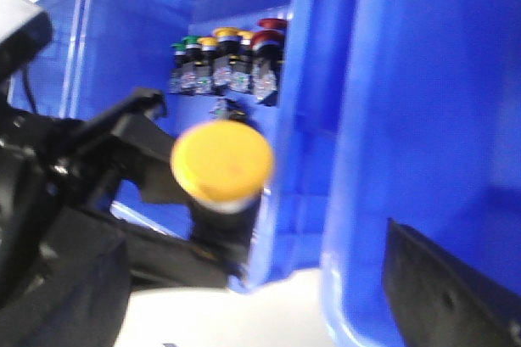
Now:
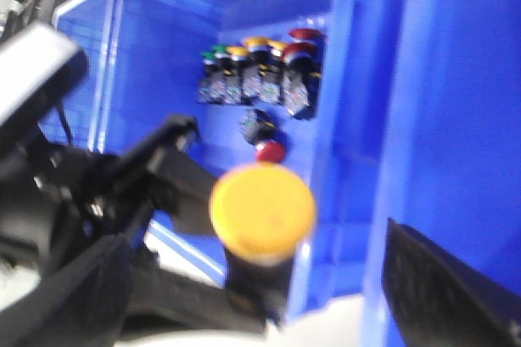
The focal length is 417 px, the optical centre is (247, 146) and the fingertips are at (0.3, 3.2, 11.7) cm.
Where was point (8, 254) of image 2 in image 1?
out of view
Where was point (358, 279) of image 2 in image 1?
[321, 251]
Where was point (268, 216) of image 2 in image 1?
[227, 165]
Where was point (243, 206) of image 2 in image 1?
[205, 158]
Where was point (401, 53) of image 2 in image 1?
[357, 25]
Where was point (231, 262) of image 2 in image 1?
[193, 214]
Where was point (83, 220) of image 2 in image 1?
[47, 180]
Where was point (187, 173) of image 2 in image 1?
[152, 139]
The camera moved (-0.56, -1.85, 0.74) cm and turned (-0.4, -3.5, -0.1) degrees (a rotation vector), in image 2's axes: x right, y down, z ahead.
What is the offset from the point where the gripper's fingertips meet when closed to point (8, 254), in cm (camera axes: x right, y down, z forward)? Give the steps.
In image 1: out of view, so can't triangulate
Estimated depth ~ 18.3 cm
Right of the camera = (x - centre x) * depth / focal length = (8 - 247) * 18.3 / 417 = -10.5 cm
Down from the camera = (y - centre y) * depth / focal length = (254 - 146) * 18.3 / 417 = 4.7 cm
From the fingertips = (right, down, depth) - fingertips = (-10.5, 4.7, 18.3) - (0.3, 3.2, 11.7) = (-10.8, 1.5, 6.6) cm
Between the fingers? no
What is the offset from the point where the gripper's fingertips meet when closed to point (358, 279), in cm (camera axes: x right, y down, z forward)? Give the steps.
In image 1: (321, 251)
Lens distortion: small
Without the rotation = (321, 251) rotated by (0.4, 3.5, 0.1) degrees = (347, 249)
Disparity in y = 249 - 279 = -30 px
Pixels from centre = 249 - 146 = 103 px
Depth = (focal length * move down - pixels from centre * move ahead) / disparity = (417 * (-1.85) - 103 * 0.74) / (-30) = (-771.45 - 76.22) / (-30) = -847.67 / (-30) = 28.3 cm
Right of the camera = (x - centre x) * depth / focal length = (358 - 247) * 28.3 / 417 = 7.5 cm
Down from the camera = (y - centre y) * depth / focal length = (279 - 146) * 28.3 / 417 = 9.0 cm
From the fingertips = (right, down, depth) - fingertips = (7.5, 9.0, 28.3) - (0.3, 3.2, 11.7) = (7.2, 5.8, 16.6) cm
Between the fingers? no
